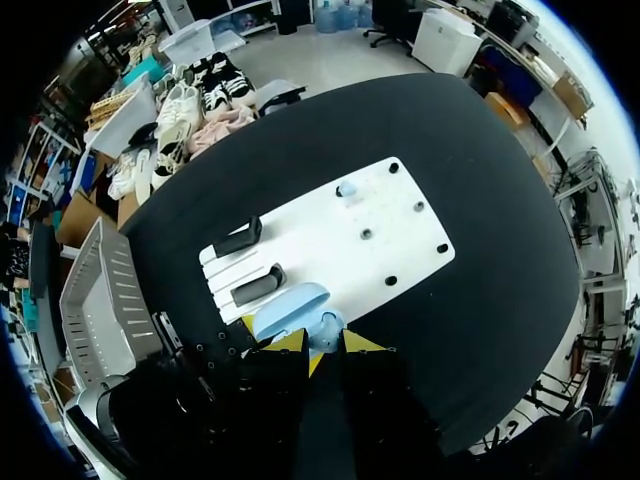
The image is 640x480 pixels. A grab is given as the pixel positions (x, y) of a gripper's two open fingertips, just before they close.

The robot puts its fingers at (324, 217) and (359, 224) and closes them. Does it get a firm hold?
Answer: No

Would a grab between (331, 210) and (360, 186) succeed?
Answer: Yes

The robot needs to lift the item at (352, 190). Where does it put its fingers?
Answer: [[329, 193], [363, 199]]

